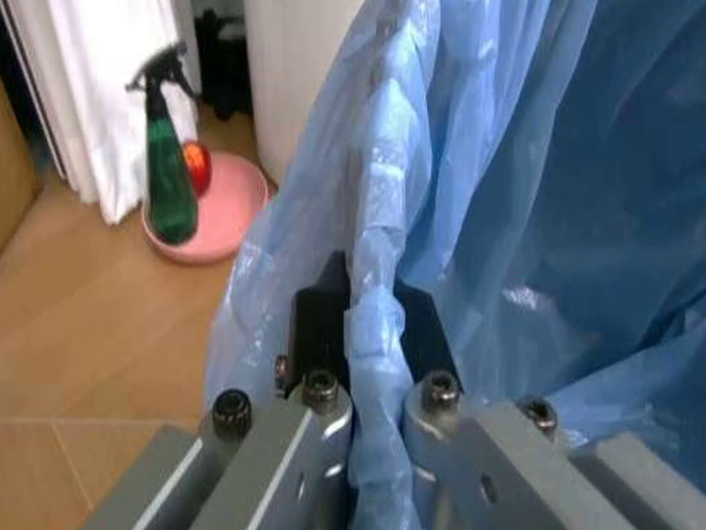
Input: Depth to the surface at 535,238, please. Answer in meters. Number only.
Output: 0.235
Input: What distance is the surface at 251,185 from the camera at? Answer in meters. Number only.
Output: 0.776
Input: Range to the surface at 652,158? Answer in meters. Number only.
Output: 0.204
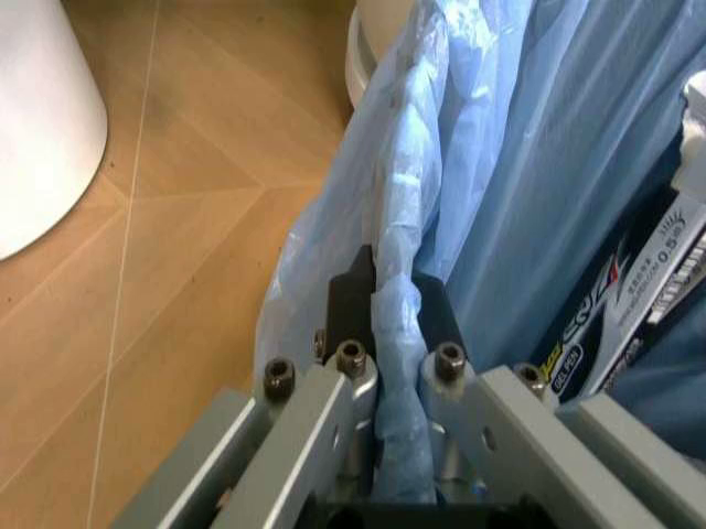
Input: Depth to the surface at 607,245, please. Answer in meters. Number only.
Output: 0.176
Input: What distance is the surface at 132,278 from the camera at? Answer in meters. Number only.
Output: 0.497
Input: Range to the surface at 116,239? Answer in meters. Number only.
Output: 0.517
